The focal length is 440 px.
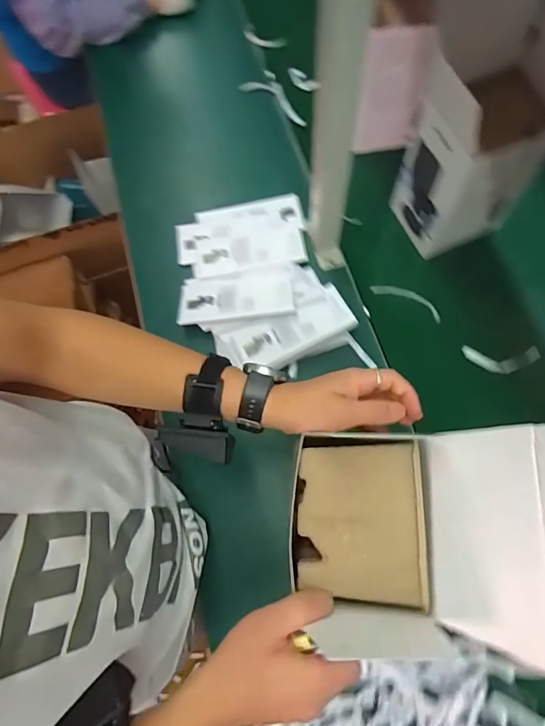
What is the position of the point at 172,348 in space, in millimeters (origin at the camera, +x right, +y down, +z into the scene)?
(-95, -15, 425)

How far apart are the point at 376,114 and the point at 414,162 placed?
165mm

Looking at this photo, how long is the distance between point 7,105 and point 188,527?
175.4cm

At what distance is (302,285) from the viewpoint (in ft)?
2.232

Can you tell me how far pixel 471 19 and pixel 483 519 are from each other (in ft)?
2.365

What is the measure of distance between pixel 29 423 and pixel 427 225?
59.9cm

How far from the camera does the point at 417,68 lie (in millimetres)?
628

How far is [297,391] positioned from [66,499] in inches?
8.10

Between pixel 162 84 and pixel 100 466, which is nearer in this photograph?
pixel 100 466

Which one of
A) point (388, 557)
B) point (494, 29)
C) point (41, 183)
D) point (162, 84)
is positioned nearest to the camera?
point (388, 557)

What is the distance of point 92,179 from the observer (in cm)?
111.6

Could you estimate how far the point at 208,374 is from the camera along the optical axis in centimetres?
41.0

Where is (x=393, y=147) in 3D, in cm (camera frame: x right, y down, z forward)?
(22.7, -40.4, 78.2)

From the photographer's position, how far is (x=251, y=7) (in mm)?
1233

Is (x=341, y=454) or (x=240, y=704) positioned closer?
(x=240, y=704)

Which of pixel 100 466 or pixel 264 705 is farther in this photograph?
pixel 100 466

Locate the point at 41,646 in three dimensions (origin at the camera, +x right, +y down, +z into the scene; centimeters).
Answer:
(-14.9, 18.3, 30.3)

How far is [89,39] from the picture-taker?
881mm

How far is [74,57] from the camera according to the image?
0.889 metres

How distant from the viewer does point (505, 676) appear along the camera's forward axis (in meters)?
0.532

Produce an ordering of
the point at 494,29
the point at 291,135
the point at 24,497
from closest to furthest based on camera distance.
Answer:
1. the point at 24,497
2. the point at 494,29
3. the point at 291,135

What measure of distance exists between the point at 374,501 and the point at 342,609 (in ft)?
0.304

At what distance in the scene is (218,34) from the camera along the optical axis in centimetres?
92.6
